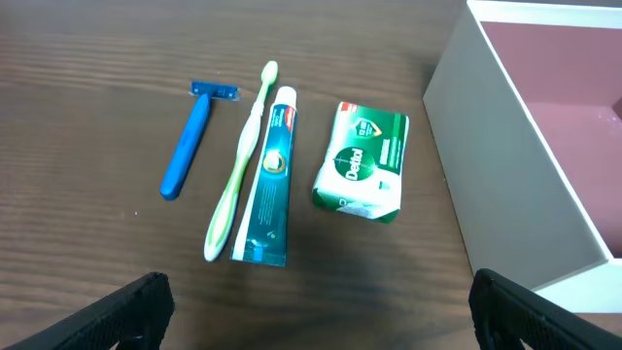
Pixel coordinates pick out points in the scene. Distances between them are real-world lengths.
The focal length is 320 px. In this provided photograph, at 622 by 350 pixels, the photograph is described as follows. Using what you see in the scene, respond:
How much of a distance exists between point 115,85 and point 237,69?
11.0 cm

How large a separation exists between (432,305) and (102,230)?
0.216m

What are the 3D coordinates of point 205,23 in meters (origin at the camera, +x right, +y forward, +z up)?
(-0.119, 0.344, 0.167)

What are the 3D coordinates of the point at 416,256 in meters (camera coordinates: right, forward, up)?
(0.068, 0.209, -0.053)

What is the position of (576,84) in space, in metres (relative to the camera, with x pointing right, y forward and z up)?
(0.236, 0.280, 0.082)

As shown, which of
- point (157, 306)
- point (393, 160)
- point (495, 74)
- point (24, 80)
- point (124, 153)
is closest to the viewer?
point (157, 306)

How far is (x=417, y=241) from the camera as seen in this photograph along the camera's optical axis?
0.215 meters

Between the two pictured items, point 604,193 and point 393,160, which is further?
point 604,193

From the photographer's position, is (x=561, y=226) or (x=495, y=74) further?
(x=495, y=74)

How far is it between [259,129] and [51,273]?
16.2cm

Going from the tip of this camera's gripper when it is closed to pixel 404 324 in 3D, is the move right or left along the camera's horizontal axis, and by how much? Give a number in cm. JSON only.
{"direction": "right", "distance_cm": 5.5}

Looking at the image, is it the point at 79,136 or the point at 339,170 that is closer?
the point at 339,170

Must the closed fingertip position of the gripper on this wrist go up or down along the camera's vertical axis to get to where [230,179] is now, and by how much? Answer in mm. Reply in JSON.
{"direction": "up", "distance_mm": 31}

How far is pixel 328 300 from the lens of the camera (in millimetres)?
190

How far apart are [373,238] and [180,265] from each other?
12.6cm

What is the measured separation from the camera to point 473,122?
207 mm

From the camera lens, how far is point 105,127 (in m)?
0.253

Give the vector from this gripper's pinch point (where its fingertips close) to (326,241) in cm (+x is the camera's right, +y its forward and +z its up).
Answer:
(0.9, 11.6, -1.0)

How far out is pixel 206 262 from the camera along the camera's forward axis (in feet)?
0.651

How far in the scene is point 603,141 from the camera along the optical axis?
0.908 feet

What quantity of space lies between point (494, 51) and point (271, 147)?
15.5 centimetres

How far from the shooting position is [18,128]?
0.248 m

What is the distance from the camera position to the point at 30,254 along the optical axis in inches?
7.62

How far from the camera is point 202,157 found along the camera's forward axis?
24.3 centimetres

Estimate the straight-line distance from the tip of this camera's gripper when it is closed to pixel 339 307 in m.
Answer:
0.104

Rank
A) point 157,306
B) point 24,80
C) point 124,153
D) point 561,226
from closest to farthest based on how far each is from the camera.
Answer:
point 157,306, point 561,226, point 124,153, point 24,80

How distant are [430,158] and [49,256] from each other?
0.898 feet
